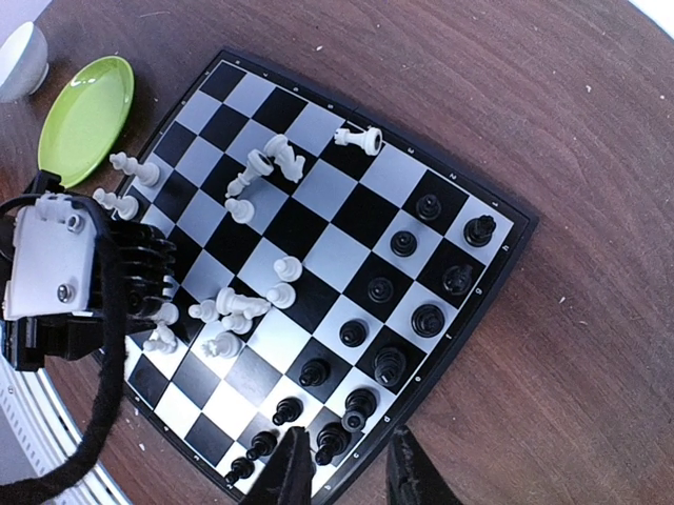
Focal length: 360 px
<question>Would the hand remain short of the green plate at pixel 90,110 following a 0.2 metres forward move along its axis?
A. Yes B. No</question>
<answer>A.</answer>
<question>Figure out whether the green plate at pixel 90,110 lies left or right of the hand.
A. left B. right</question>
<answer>A.</answer>
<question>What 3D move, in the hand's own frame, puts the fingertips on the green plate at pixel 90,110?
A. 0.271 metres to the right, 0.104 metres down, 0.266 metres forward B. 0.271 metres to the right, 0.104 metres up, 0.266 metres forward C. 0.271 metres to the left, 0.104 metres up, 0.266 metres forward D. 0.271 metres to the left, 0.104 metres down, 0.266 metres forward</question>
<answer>C.</answer>
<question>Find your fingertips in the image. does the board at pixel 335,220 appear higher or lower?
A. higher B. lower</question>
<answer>A.</answer>
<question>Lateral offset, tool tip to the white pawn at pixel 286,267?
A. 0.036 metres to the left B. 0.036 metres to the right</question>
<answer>A.</answer>
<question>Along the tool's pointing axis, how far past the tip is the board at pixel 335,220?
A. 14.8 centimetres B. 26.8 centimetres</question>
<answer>A.</answer>
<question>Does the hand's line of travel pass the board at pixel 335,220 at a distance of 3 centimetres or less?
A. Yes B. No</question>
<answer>A.</answer>
